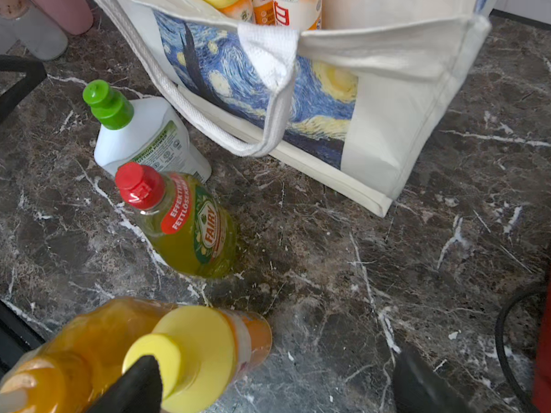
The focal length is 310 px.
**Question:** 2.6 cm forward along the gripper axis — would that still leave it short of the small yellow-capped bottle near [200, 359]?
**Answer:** yes

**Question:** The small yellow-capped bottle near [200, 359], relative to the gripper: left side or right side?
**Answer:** left

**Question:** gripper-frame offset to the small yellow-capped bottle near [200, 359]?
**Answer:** left by 4.1 cm; down by 5.6 cm; forward by 4.5 cm

